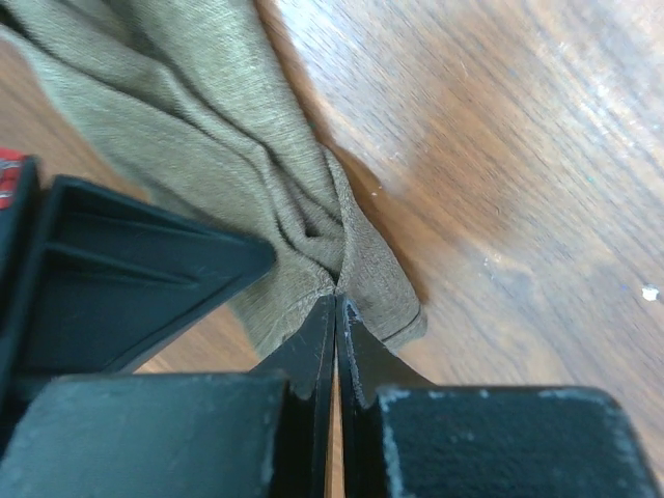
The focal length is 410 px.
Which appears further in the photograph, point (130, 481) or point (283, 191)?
point (283, 191)

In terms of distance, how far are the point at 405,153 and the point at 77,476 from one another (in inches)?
5.60

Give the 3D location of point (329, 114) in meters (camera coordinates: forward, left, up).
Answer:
(0.155, 0.004, 0.054)

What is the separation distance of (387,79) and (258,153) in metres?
0.056

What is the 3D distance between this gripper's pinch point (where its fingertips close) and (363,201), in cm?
4.5

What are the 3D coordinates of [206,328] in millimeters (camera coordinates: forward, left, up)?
(229, 75, -41)

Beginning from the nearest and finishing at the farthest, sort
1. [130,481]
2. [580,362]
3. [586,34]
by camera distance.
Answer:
[130,481]
[586,34]
[580,362]

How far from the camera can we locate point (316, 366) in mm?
83

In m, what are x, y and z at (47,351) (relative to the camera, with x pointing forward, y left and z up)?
(0.115, 0.083, -0.027)

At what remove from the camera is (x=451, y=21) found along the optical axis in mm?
130

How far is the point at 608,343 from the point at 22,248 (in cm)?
20.6

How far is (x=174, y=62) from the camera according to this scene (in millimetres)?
159

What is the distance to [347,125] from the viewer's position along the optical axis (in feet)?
0.508

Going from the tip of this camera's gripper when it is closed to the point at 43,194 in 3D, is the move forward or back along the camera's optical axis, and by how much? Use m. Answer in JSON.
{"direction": "back", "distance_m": 0.025}

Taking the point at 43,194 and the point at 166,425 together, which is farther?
the point at 43,194

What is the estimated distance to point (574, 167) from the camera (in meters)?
0.138

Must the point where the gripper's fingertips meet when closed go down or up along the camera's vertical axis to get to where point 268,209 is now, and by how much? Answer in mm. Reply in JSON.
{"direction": "up", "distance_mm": 37}

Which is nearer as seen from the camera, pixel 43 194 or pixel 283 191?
pixel 43 194

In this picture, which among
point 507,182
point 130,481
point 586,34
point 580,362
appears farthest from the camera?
point 580,362

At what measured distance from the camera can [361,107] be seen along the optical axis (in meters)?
0.151

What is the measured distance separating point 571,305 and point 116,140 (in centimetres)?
19.2

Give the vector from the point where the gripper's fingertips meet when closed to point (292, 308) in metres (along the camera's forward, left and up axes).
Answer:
(0.025, 0.019, -0.005)

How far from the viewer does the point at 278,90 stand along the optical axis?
0.496ft

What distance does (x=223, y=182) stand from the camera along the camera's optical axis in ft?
0.551

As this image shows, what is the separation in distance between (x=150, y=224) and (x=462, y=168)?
0.116 metres

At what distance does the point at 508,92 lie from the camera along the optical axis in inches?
5.29

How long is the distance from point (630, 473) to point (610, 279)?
146mm
